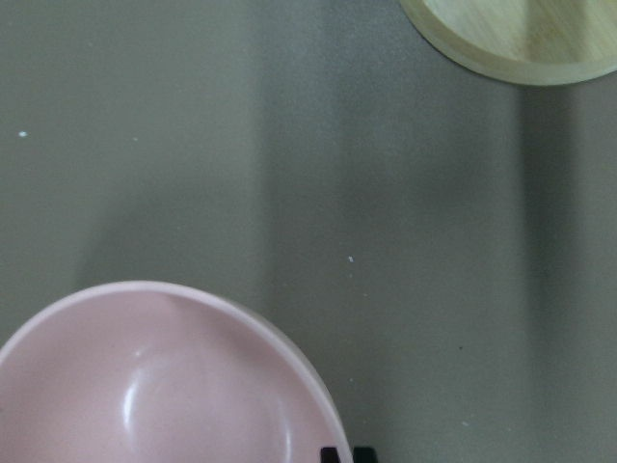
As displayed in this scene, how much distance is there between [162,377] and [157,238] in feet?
0.22

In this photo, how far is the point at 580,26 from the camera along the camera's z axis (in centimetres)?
19.8

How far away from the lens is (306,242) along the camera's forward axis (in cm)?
21.6

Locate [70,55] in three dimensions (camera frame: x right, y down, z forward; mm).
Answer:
(-125, -91, 233)

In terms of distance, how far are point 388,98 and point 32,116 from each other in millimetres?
185

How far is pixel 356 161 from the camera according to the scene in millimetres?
216

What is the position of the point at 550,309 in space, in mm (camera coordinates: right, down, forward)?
(111, 36, 204)

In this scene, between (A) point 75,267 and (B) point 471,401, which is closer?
(B) point 471,401

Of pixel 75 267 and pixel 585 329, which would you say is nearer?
pixel 585 329

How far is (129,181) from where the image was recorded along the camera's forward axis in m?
0.23

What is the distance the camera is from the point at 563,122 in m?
0.21

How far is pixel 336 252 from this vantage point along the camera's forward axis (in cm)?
21.5

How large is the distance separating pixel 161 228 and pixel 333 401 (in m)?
0.12

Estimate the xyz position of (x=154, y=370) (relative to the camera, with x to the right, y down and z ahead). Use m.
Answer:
(-0.070, 0.064, 0.201)

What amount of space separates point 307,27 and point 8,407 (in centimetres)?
21.2

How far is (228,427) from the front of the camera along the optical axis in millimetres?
200

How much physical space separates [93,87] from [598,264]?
261 mm

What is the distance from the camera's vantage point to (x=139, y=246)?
0.736 feet

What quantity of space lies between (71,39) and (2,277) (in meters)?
0.13

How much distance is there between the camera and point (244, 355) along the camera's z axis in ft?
0.65
